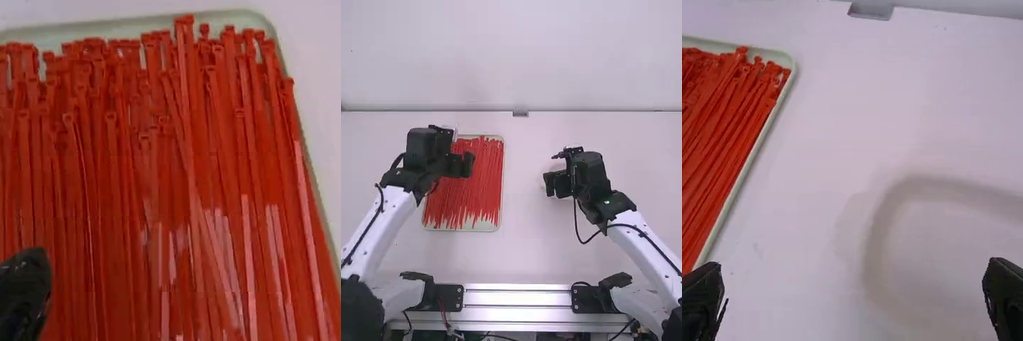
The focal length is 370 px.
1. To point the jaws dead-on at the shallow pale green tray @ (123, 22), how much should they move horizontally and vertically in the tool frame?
9.5 centimetres to the left and 1.2 centimetres up, roughly.
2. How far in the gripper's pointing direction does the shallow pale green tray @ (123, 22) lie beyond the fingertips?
Around 27.5 centimetres to go.
